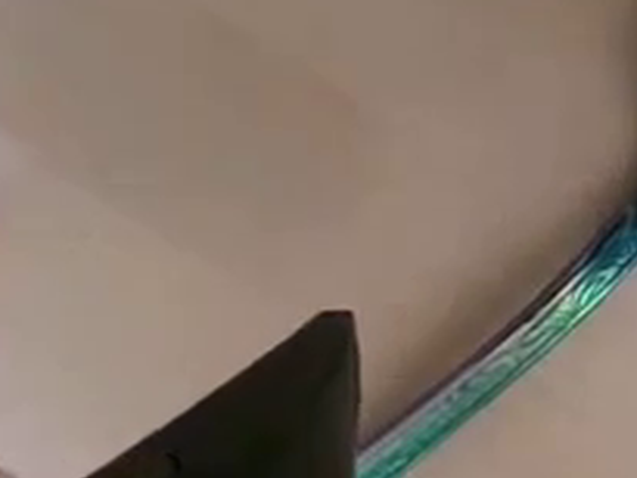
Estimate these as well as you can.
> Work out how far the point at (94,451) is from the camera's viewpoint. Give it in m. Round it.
0.15 m
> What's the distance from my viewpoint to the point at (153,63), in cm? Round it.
12 cm
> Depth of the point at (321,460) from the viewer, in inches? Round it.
3 in
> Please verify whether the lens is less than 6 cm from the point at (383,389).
No
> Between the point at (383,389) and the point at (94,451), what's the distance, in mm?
43 mm
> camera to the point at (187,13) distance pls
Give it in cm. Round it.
12 cm
